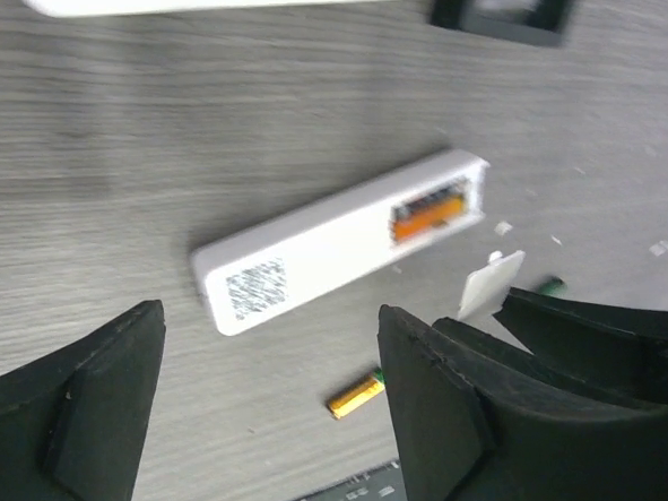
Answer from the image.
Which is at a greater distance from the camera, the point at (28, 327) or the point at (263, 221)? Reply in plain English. The point at (263, 221) is deeper.
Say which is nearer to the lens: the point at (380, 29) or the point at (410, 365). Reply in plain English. The point at (410, 365) is closest.
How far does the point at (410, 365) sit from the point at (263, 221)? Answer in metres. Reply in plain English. They're about 0.119 m apart.
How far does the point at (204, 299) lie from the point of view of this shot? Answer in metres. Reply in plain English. Roughly 0.204 m from the viewpoint.
